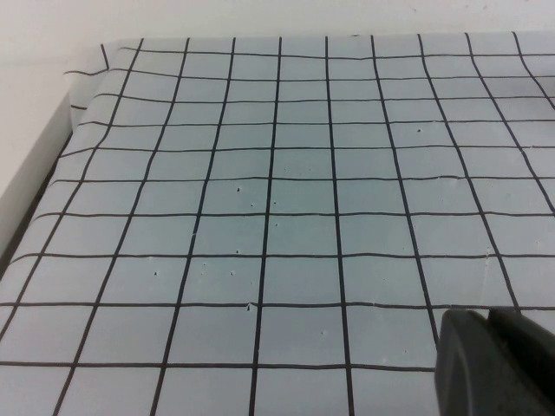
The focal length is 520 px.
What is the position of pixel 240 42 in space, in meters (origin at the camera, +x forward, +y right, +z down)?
(0.699, -0.045, -0.235)

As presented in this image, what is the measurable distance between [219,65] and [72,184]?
0.26m

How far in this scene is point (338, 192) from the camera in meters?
0.47

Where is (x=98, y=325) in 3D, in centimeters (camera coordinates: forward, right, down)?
(37.4, -12.4, 7.5)

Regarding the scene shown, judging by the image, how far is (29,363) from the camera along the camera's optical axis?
13.87 inches

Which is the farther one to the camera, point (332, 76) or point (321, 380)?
point (332, 76)

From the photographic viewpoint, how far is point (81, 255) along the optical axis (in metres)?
0.42

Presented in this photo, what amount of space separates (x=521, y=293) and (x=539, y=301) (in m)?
0.01

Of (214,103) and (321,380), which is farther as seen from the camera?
(214,103)

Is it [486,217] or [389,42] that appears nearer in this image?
[486,217]

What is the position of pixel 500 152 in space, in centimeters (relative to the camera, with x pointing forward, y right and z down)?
(51.5, 22.0, -6.6)

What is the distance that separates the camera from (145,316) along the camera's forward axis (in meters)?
0.38

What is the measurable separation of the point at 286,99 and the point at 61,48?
33.7cm

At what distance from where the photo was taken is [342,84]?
0.62 meters

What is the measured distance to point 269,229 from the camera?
442mm

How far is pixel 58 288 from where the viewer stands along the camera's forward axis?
0.40m

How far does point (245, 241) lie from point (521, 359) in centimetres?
34.7

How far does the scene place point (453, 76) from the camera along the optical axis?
24.69 inches

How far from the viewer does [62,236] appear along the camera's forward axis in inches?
17.34

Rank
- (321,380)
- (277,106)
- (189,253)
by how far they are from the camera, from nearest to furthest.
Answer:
(321,380), (189,253), (277,106)

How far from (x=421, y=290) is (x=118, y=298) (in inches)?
8.82

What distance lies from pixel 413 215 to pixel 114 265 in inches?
9.85

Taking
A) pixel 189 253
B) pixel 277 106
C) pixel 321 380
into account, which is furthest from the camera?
pixel 277 106
